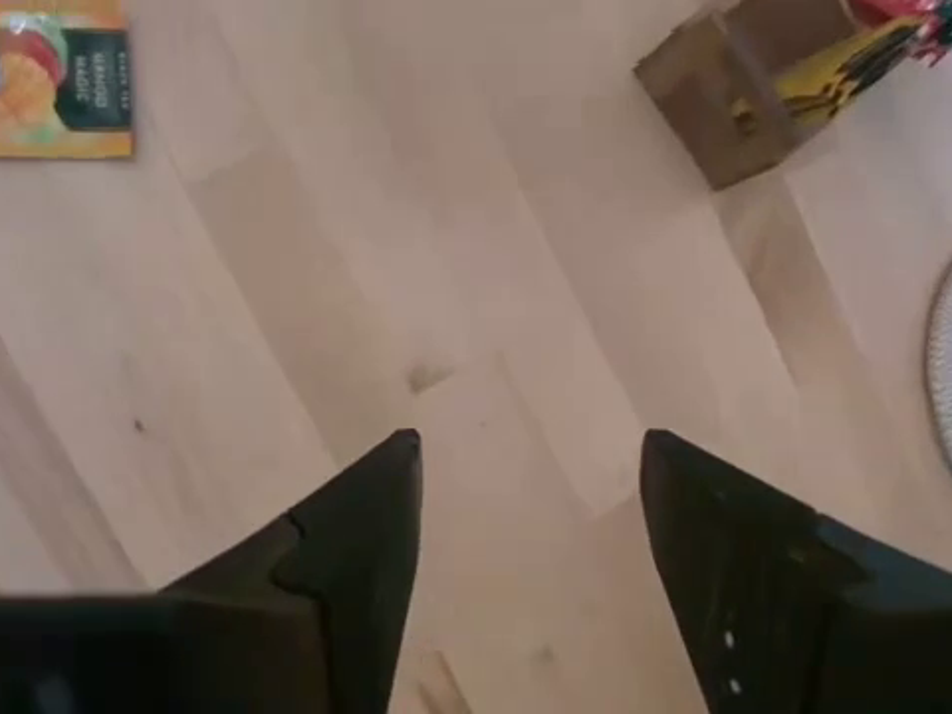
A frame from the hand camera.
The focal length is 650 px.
Prompt: Is the orange sachet located at (x=24, y=60) neither left of the centre nor in the exact middle of the photo?
Response: No.

Prompt: Is more or less of the orange sachet located at (x=24, y=60) found on the photo's left half than on its right half?
Response: More.

